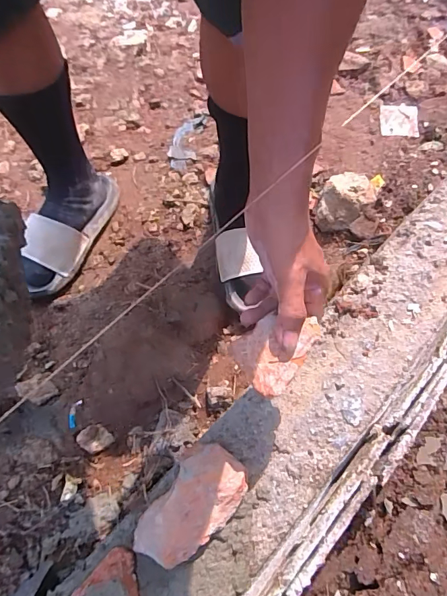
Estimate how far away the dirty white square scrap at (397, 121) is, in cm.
83.2
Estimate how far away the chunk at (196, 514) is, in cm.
37.8
